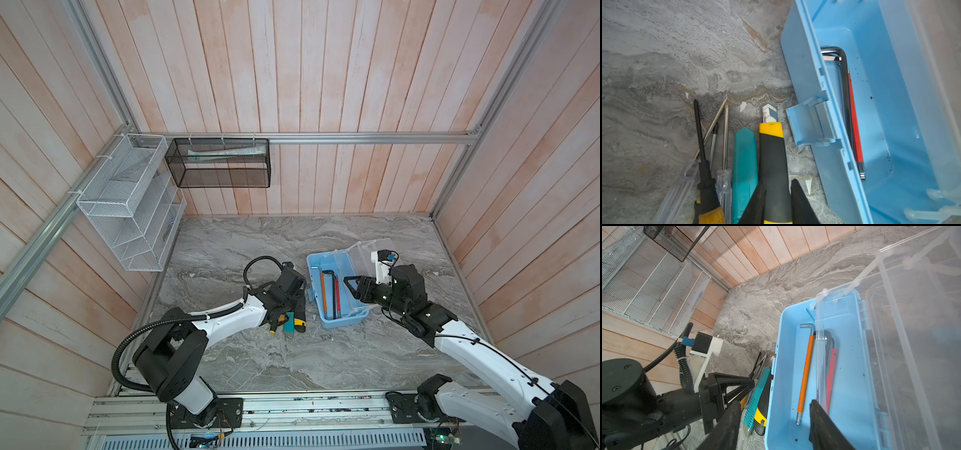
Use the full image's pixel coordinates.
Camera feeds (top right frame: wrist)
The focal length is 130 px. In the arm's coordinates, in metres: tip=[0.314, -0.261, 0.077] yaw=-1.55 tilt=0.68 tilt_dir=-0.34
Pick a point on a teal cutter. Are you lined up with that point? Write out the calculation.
Teal cutter: pixel (745, 164)
Where the gripper would land if it went straight down: (763, 170)
Error right in the image ≈ -0.021 m
Error up in the image ≈ 0.006 m
Image right, in the arm's axes = (cos(yaw), sin(yaw)) = (cos(-1.55), sin(-1.55)) = (0.021, -1.000)
Image up, in the arm's axes = (-sin(yaw), cos(yaw)) = (1.000, 0.021)
Move = error right × image right + error up × image up = -0.021 × (0.021, -1.000) + 0.006 × (1.000, 0.021) = (0.006, 0.021) m
New position = tip + move = (0.314, -0.261) + (0.006, 0.021) = (0.320, -0.240) m
Distance to move = √(0.006² + 0.021²) = 0.022 m
Lined up (within 0.02 m)? 0.022 ≥ 0.02, so no
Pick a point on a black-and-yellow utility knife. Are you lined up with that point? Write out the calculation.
Black-and-yellow utility knife: pixel (772, 155)
Where the gripper would land if it went straight down: (763, 170)
Error right in the image ≈ 0.010 m
Error up in the image ≈ 0.016 m
Image right, in the arm's axes = (cos(yaw), sin(yaw)) = (cos(-1.55), sin(-1.55)) = (0.021, -1.000)
Image up, in the arm's axes = (-sin(yaw), cos(yaw)) = (1.000, 0.021)
Move = error right × image right + error up × image up = 0.010 × (0.021, -1.000) + 0.016 × (1.000, 0.021) = (0.016, -0.010) m
New position = tip + move = (0.314, -0.261) + (0.016, -0.010) = (0.330, -0.271) m
Distance to move = √(0.016² + (-0.010)²) = 0.019 m
Lined up (within 0.02 m)? 0.019 < 0.02, so yes
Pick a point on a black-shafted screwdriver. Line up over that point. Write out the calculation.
Black-shafted screwdriver: pixel (702, 155)
Where the gripper would land if it went straight down: (763, 170)
Error right in the image ≈ -0.064 m
Error up in the image ≈ 0.018 m
Image right, in the arm's axes = (cos(yaw), sin(yaw)) = (cos(-1.55), sin(-1.55)) = (0.021, -1.000)
Image up, in the arm's axes = (-sin(yaw), cos(yaw)) = (1.000, 0.021)
Move = error right × image right + error up × image up = -0.064 × (0.021, -1.000) + 0.018 × (1.000, 0.021) = (0.017, 0.064) m
New position = tip + move = (0.314, -0.261) + (0.017, 0.064) = (0.331, -0.197) m
Distance to move = √(0.017² + 0.064²) = 0.066 m
Lined up before the move (within 0.02 m)? 0.066 ≥ 0.02, so no
